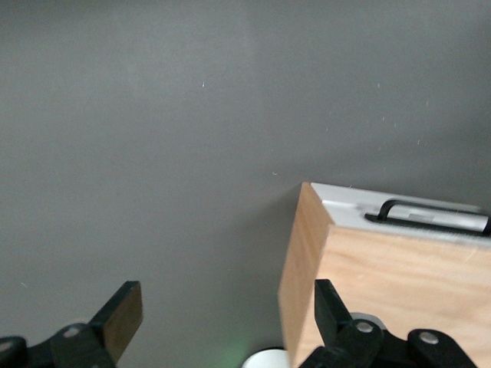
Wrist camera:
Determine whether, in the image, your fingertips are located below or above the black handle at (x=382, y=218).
The fingertips appear below the black handle at (x=382, y=218) in the image.
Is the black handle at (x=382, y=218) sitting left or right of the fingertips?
I'd say right.
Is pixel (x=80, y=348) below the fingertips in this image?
Yes.
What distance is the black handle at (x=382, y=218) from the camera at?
Looks like 40.9 centimetres.
